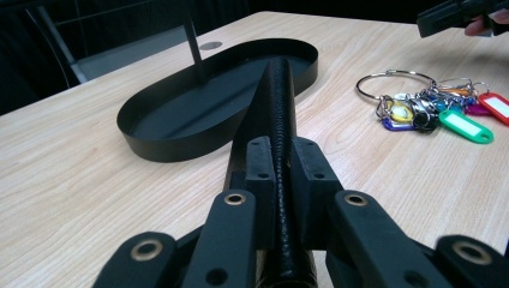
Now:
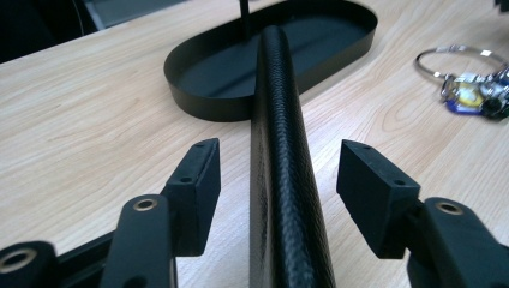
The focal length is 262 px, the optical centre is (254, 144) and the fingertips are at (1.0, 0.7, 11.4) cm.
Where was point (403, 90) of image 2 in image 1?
[345, 114]
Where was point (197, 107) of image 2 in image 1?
[150, 150]
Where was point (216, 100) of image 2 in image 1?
[171, 140]
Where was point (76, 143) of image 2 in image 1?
[27, 198]
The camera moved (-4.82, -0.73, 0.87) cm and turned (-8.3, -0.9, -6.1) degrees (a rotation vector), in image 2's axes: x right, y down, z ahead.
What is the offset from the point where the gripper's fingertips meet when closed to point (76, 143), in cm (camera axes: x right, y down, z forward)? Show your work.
Match in image 1: (27, 198)
Lens distortion: small
Corrected for the turn = (27, 198) rotated by (8.3, 0.9, 6.1) degrees = (35, 136)
Shift in x = 35 - 76 = -41 px
Pixels from centre = 35 - 254 = -219 px
Depth = (focal length * move right - pixels from centre * move ahead) / shift = (262 * (-4.82) - (-219) * 0.87) / (-41) = (-1262.84 - (-190.53)) / (-41) = -1072.31 / (-41) = 26.2 cm
Right of the camera ≈ -18.1 cm
Down from the camera ≈ -0.1 cm
From the fingertips = (right, down, depth) - fingertips = (-18.1, -0.1, 26.2) - (1.0, 0.7, 11.4) = (-19.1, -0.8, 14.8) cm
Would closing now pinch that exact spot? no
